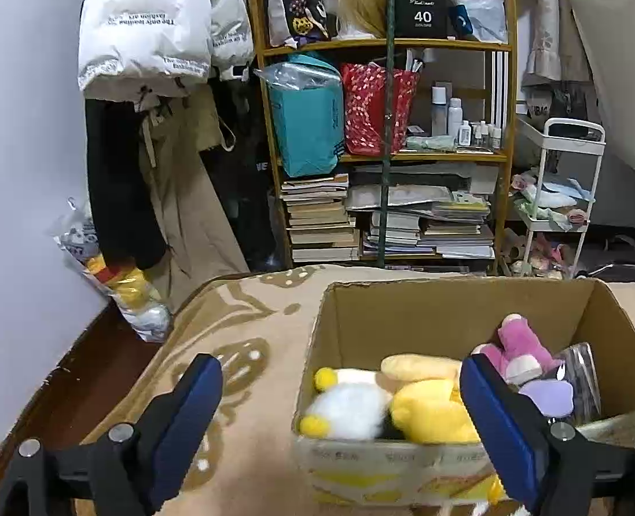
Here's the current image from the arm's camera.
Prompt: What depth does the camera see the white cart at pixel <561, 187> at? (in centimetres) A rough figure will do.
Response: 83 cm from the camera.

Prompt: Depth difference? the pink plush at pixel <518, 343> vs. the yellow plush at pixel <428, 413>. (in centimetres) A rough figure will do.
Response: My estimate is 8 cm.

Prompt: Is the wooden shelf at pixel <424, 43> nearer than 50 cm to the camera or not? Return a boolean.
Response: false

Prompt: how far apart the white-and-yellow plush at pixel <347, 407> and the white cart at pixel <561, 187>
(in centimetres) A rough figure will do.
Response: Straight line: 97 cm.

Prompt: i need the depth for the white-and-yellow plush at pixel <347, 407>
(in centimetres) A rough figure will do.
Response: About 19 cm.

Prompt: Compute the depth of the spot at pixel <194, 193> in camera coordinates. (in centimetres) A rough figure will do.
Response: 95 cm, roughly.

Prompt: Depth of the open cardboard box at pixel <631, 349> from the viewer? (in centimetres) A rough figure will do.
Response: Roughly 18 cm from the viewpoint.

